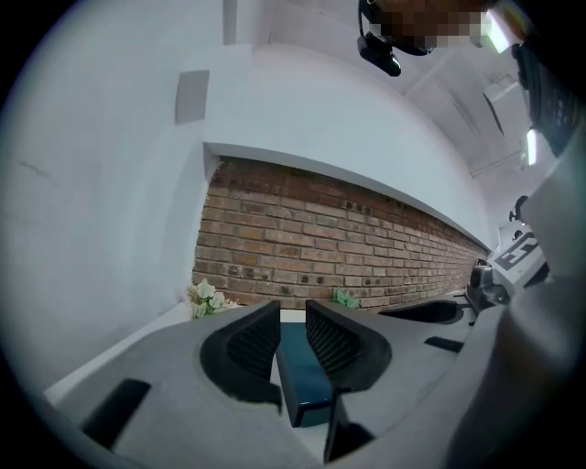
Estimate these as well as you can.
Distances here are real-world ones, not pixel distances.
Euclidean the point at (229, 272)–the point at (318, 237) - 436 millimetres
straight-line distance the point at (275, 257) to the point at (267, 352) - 522 millimetres
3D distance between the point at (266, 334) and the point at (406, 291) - 1076 millimetres
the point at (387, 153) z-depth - 669 millimetres
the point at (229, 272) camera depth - 553 millimetres
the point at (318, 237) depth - 659 millimetres
